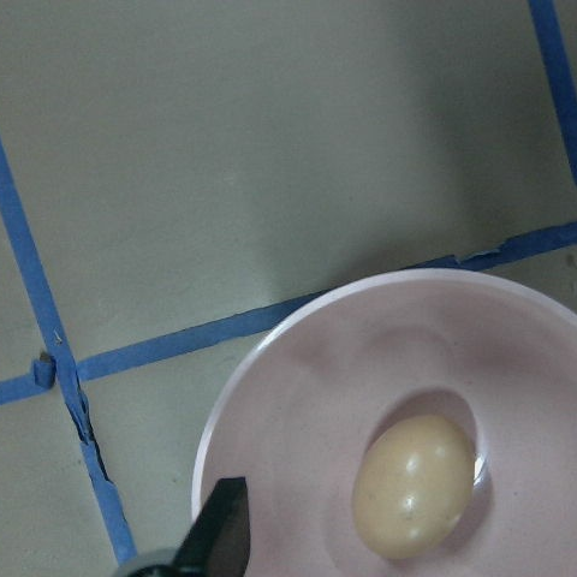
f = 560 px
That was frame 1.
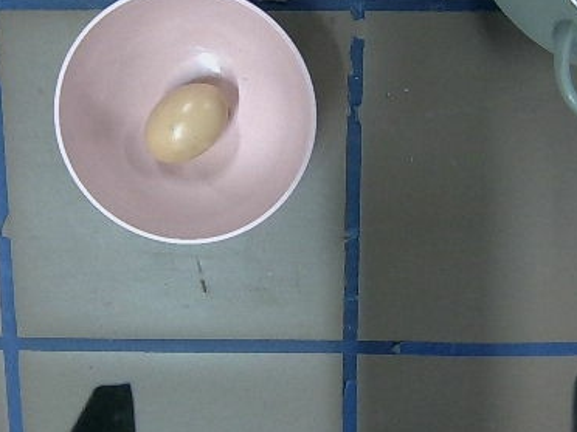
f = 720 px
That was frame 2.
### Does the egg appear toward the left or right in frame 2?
Left

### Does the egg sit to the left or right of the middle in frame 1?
Right

